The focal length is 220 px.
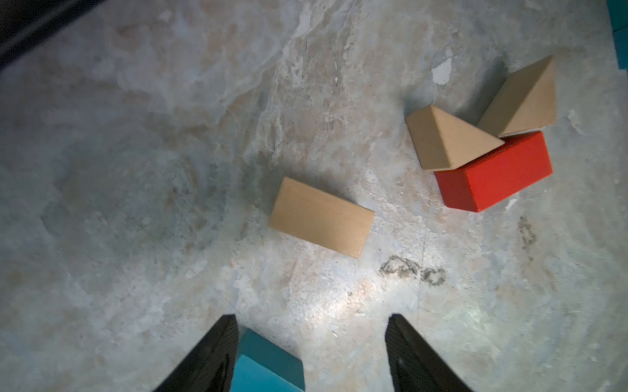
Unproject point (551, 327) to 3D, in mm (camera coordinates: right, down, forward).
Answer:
(212, 104, 192)

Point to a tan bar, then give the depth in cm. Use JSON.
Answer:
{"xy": [321, 217], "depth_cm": 12.9}

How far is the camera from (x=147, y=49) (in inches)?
5.36

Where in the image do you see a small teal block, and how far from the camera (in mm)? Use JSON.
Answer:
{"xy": [268, 363], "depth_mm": 144}

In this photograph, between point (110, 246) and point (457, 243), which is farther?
point (457, 243)

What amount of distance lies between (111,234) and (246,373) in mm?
121

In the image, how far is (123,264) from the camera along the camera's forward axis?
14.6 cm

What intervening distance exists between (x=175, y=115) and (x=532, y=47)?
0.859 ft

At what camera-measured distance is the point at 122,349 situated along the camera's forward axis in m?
0.151

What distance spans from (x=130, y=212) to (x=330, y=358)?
0.567 feet

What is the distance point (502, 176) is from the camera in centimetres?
14.4

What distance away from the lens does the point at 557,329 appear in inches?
7.59

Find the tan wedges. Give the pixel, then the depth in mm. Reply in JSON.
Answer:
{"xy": [445, 142], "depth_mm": 137}

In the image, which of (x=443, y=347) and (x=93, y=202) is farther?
(x=443, y=347)

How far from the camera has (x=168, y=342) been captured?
0.154 meters

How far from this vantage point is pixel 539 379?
196 mm

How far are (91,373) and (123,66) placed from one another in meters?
0.193

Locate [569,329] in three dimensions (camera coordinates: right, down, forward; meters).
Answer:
(0.230, 0.108, 0.194)

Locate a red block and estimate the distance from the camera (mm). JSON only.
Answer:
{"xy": [496, 173], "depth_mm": 143}

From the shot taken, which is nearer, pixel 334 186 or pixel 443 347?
pixel 334 186

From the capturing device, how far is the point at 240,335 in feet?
0.525
